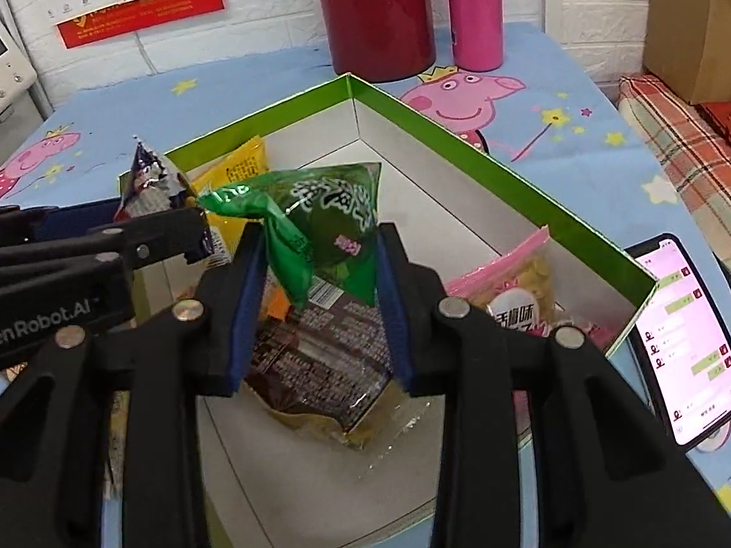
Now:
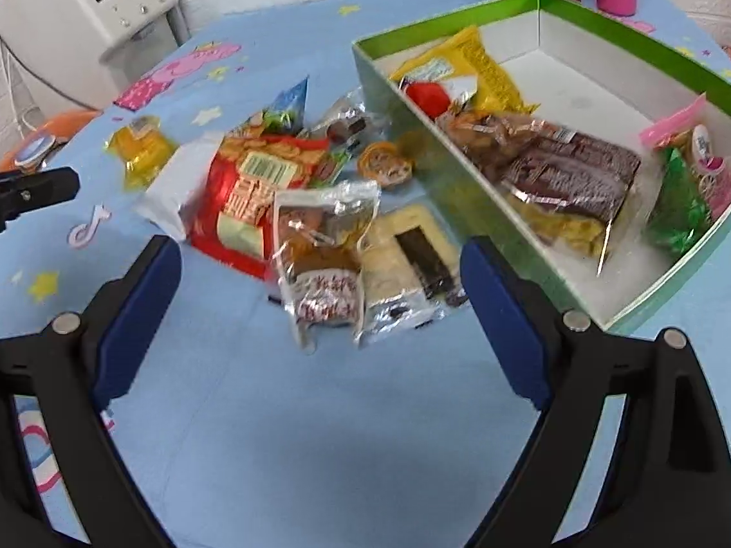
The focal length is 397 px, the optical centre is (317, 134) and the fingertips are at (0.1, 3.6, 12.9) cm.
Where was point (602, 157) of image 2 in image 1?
[361, 335]
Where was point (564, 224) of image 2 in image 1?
[301, 417]
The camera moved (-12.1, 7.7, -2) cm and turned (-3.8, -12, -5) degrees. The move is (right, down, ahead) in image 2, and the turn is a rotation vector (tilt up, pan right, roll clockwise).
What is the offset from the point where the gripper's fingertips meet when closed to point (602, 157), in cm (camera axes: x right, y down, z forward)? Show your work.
In image 1: (361, 335)
Lens distortion: too large to triangulate
Estimated depth ≈ 19.5 cm
Right of the camera ≈ 17.4 cm
Down from the camera ≈ 1.4 cm
Offset = (right, down, depth) - fingertips = (17.4, 1.4, 19.5) - (0.1, 3.6, 12.9) = (17.3, -2.2, 6.6) cm
Between the fingers? no
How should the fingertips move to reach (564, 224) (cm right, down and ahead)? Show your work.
In image 1: (301, 417)
Lens distortion: too large to triangulate
Estimated depth ≈ 18.4 cm
Right of the camera ≈ 13.7 cm
Down from the camera ≈ 5.0 cm
Offset = (right, down, depth) - fingertips = (13.7, 5.0, 18.4) - (0.1, 3.6, 12.9) = (13.6, 1.4, 5.5) cm
Between the fingers? no
